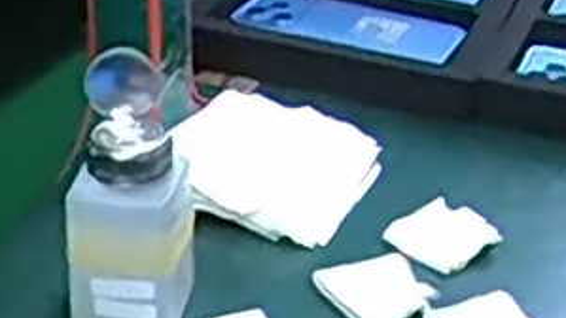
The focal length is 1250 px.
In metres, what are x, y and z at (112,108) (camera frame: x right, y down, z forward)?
(-0.080, -0.024, 0.598)

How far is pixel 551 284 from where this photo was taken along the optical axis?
2.171 feet

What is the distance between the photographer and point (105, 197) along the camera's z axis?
586 millimetres

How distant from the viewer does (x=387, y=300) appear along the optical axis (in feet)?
2.089

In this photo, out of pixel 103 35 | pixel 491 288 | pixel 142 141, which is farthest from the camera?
pixel 103 35

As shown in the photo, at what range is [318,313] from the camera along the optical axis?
0.631 m

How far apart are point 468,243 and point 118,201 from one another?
20.8 cm

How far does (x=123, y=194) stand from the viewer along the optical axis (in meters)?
0.585

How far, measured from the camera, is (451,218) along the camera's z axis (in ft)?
2.313

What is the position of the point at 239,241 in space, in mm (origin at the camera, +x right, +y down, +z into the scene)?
(-24, 45, 688)

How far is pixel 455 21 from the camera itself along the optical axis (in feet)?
3.015

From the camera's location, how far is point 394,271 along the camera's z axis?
658 millimetres

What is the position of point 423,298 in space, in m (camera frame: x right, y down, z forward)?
(0.072, 0.071, 0.636)

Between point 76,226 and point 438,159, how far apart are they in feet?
0.812

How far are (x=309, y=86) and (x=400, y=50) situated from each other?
67 mm

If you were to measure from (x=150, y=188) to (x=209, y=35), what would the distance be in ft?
0.927

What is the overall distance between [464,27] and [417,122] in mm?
127

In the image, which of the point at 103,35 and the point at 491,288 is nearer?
the point at 491,288

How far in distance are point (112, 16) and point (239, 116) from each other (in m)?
0.128

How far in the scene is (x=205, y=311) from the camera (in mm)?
633

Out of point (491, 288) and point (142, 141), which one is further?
point (491, 288)

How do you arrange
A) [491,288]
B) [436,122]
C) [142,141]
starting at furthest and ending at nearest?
[436,122], [491,288], [142,141]
